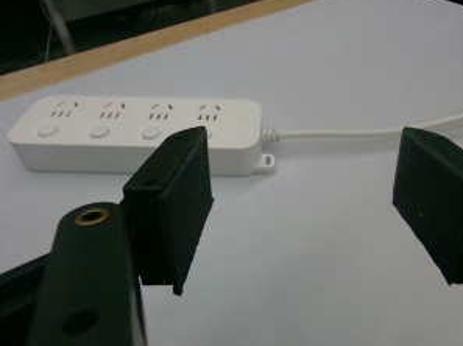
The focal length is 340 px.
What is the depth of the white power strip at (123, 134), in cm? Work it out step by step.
Actual size ≈ 20.6 cm
Opposite edges: (8, 132), (264, 138)
Size in the image = √((264 − 8)² + (138 − 132)²) = 256 px
Depth = focal length × actual size / size in the image = 340 × 20.6 / 256 = 27.4 cm
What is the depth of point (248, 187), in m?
0.274
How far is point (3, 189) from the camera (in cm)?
26.9
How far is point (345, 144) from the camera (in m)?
0.316
